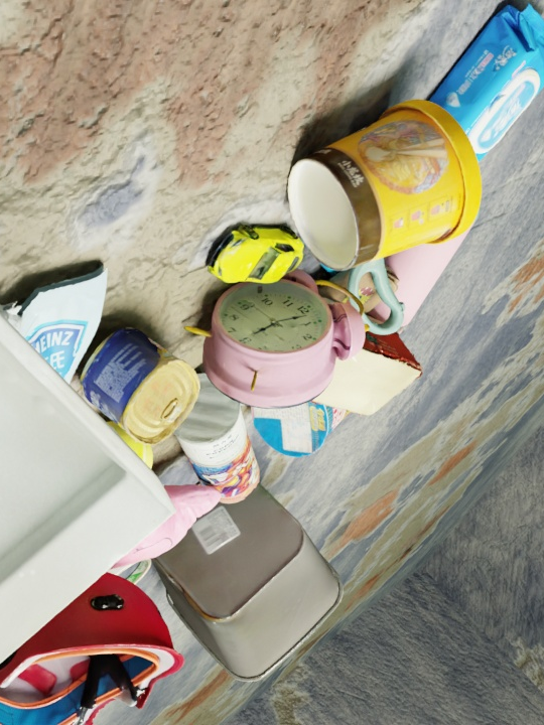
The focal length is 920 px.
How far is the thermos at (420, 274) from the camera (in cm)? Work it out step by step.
Opposite edges: (464, 234), (402, 326)
Physical span across the line of sight ≈ 11.9 cm
Apparent span = sqrt((464 - 402)^2 + (326 - 234)^2) = 111 px
Distance from the camera = focal length * physical span / apparent span = 920 * 11.9 / 111 = 98.6 cm
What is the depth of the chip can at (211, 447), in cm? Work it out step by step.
Opposite edges: (197, 376), (258, 483)
Physical span across the line of sight ≈ 12.7 cm
Apparent span = sqrt((258 - 197)^2 + (483 - 376)^2) = 123 px
Distance from the camera = focal length * physical span / apparent span = 920 * 12.7 / 123 = 95.0 cm
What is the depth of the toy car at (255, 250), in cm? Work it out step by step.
Opposite edges: (208, 254), (304, 253)
Physical span across the line of sight ≈ 7.9 cm
Apparent span = sqrt((304 - 208)^2 + (254 - 253)^2) = 96 px
Distance from the camera = focal length * physical span / apparent span = 920 * 7.9 / 96 = 75.7 cm
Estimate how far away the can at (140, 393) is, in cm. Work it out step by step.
Opposite edges: (92, 352), (186, 418)
Physical span across the line of sight ≈ 9.2 cm
Apparent span = sqrt((186 - 92)^2 + (418 - 352)^2) = 115 px
Distance from the camera = focal length * physical span / apparent span = 920 * 9.2 / 115 = 73.6 cm
